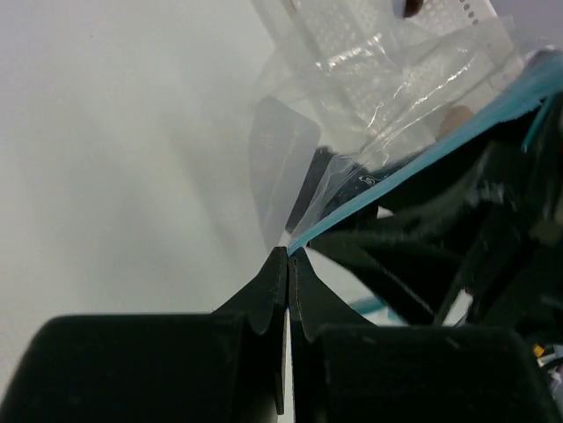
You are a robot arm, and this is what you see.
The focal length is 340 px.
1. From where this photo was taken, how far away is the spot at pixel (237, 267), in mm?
That's 302 millimeters.
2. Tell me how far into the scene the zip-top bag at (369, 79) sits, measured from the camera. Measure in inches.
The depth is 15.4 inches.
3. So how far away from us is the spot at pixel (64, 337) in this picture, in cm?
It's roughly 3.3 centimeters from the lens.
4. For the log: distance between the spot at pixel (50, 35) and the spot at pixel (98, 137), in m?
approx 0.093 meters
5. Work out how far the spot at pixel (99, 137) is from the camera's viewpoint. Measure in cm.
Approximately 27.7 centimeters.
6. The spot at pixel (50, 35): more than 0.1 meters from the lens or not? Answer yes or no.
yes
